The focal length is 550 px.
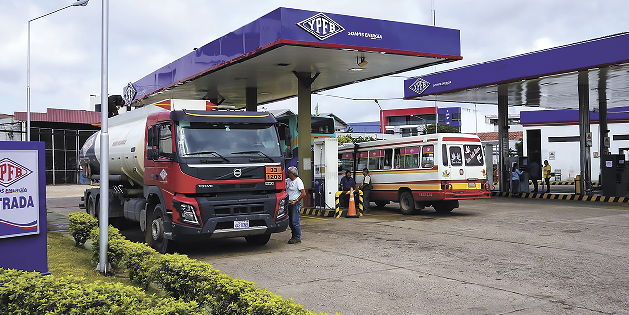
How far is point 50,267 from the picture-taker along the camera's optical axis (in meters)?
8.69

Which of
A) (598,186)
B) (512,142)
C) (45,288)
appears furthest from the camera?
(512,142)

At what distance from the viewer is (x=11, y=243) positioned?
7.47 metres

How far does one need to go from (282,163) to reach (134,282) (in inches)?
156

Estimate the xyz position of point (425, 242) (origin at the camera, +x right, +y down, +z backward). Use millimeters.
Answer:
(2383, 1823, -11734)

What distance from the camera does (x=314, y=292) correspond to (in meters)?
7.33

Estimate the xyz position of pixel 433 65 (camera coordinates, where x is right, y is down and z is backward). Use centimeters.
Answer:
(376, -289, -1723)

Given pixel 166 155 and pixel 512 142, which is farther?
pixel 512 142

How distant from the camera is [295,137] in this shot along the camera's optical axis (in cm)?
2102

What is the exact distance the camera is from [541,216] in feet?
53.4

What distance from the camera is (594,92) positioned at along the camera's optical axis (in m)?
25.6

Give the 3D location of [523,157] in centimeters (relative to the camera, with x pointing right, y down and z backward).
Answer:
(1007, 1, -2628)

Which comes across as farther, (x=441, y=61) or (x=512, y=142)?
(x=512, y=142)

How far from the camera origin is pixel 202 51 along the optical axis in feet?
58.6

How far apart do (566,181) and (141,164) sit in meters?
32.1

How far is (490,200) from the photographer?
23.7 metres

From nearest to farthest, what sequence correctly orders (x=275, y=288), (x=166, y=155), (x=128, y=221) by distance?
(x=275, y=288)
(x=166, y=155)
(x=128, y=221)

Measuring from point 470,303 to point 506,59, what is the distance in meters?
16.3

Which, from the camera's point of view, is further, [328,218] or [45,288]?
[328,218]

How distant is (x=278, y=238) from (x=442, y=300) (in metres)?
6.32

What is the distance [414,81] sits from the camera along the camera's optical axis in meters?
25.0

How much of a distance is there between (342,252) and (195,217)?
2924mm

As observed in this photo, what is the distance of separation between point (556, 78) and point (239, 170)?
15363mm
